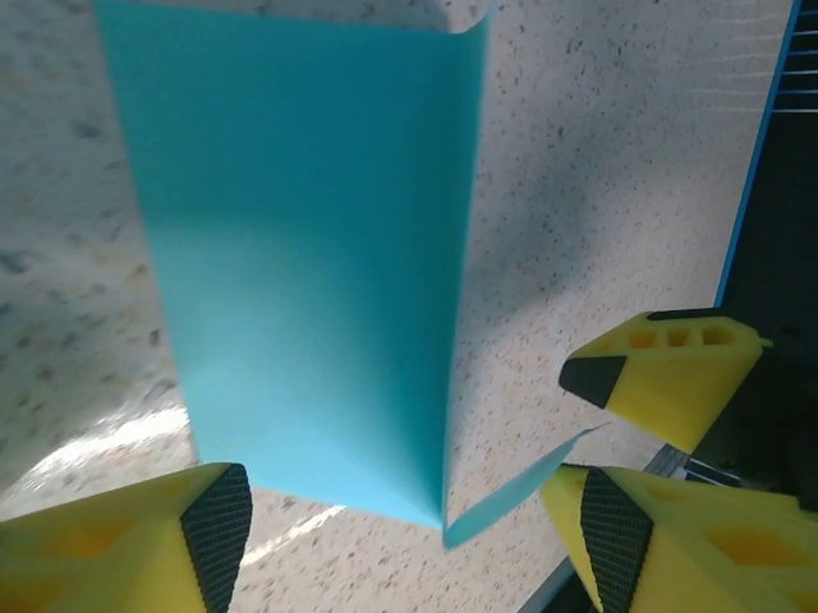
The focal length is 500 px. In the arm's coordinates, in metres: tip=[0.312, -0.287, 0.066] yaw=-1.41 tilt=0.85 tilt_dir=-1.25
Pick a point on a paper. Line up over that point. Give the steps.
Paper: pixel (302, 152)
Spot straight below the gripper: (256, 390)
Offset right in the picture ≈ 0.019 m
Offset up in the picture ≈ 0.058 m
Picture right, in the arm's axes = (cos(yaw), sin(yaw)) = (cos(-1.41), sin(-1.41)) = (0.160, -0.987)
Picture up, in the arm's axes = (-sin(yaw), cos(yaw)) = (0.987, 0.160)
Move = offset right * picture right + offset up * picture up = 0.019 * (0.160, -0.987) + 0.058 * (0.987, 0.160) = (0.060, -0.009) m
Target = tip + move = (0.312, -0.287) + (0.060, -0.009) = (0.372, -0.296) m
Distance to move = sqrt(0.060^2 + (-0.009)^2) = 0.061 m
Already lined up (within 0.02 m)? 0.061 >= 0.02, so no
